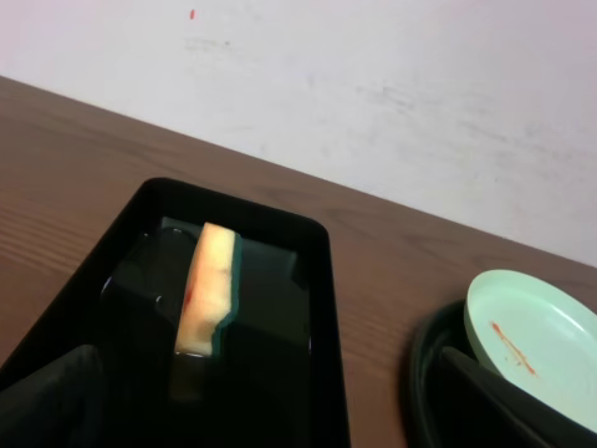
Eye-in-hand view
Left of the end effector or right of it, where's the small tray at pixel (x=105, y=310)? Answer: Left.
How much approach distance remains between the fingertips and the small tray at pixel (x=105, y=310)? Answer: 169 millimetres.
